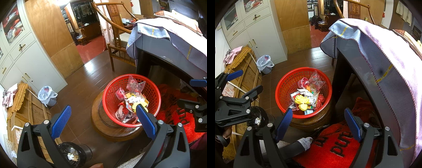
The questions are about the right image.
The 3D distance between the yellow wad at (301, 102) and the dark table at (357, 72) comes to 0.215 m.
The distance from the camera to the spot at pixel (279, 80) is 1.022 m.
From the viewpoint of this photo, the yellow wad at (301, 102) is 0.289 m away.
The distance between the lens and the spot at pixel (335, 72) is 0.394 m.
